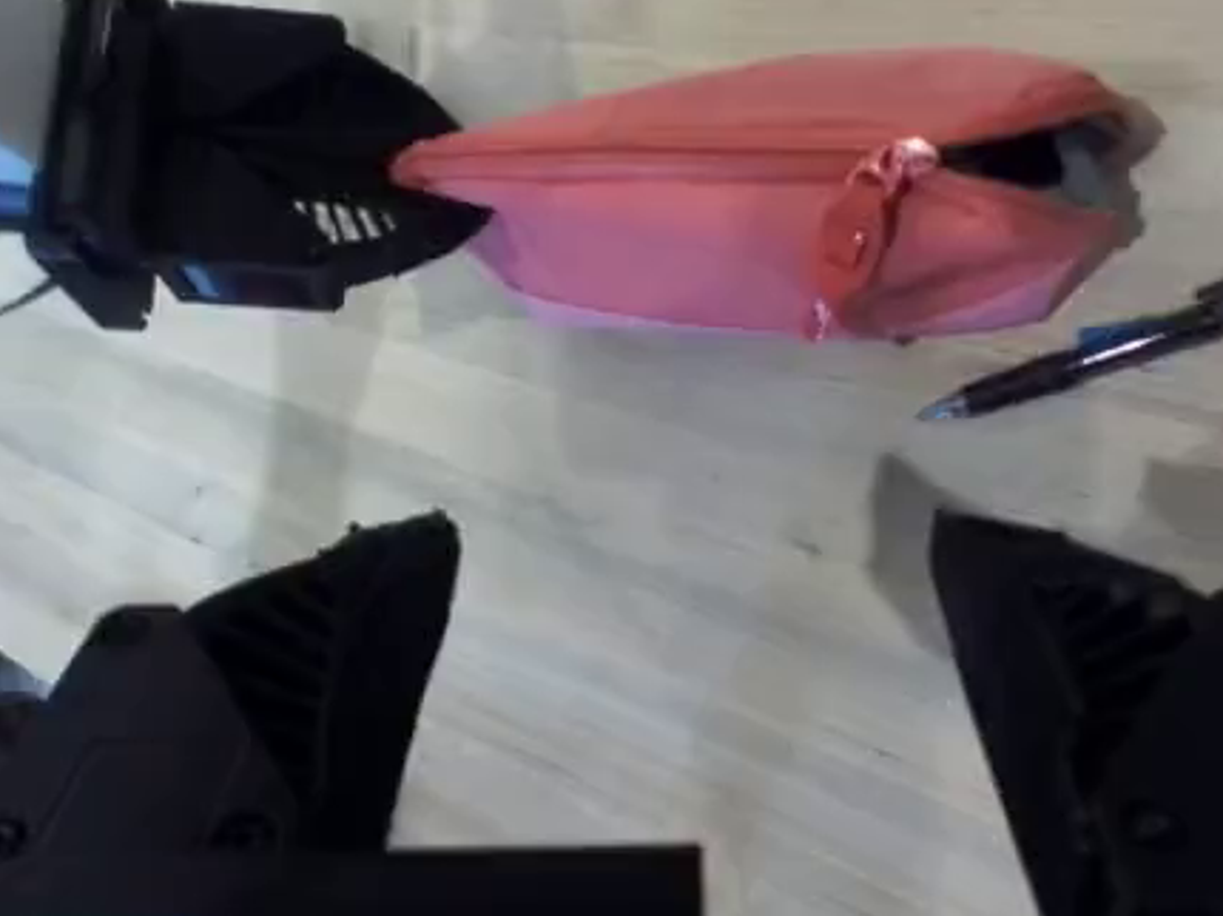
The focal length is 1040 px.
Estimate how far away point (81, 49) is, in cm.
30.1
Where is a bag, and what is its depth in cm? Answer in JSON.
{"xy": [817, 194], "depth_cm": 27.9}
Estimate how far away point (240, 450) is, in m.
0.535
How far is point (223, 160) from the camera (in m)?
0.315
